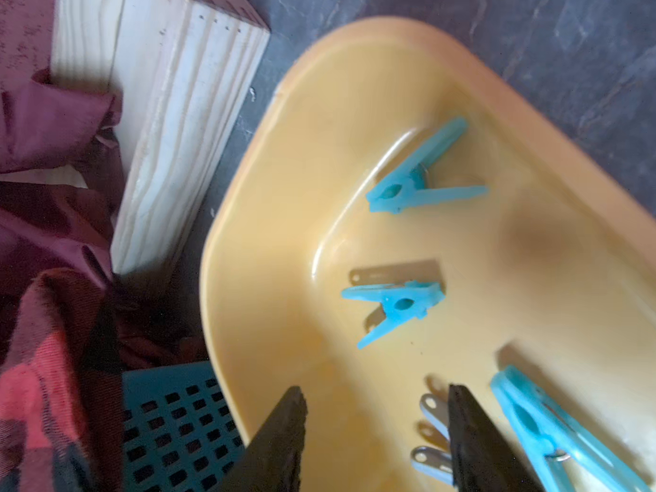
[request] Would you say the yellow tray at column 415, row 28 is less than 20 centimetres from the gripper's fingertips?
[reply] Yes
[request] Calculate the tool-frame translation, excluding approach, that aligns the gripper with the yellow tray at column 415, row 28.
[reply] 1.0 centimetres to the right / 9.3 centimetres up
